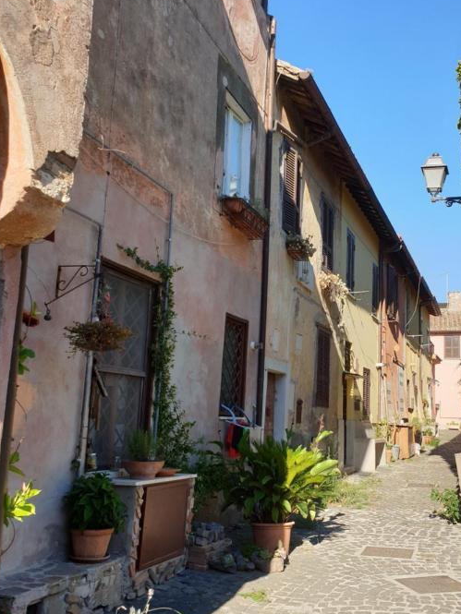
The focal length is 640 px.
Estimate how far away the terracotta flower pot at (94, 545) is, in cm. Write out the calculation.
Edge pixels: (70, 538), (112, 538)
Real size ~ 33.3 cm
Size in the image = 112 - 70 = 42 px
Depth = focal length * real size / size in the image = 640 * 33.3 / 42 = 507.4 cm
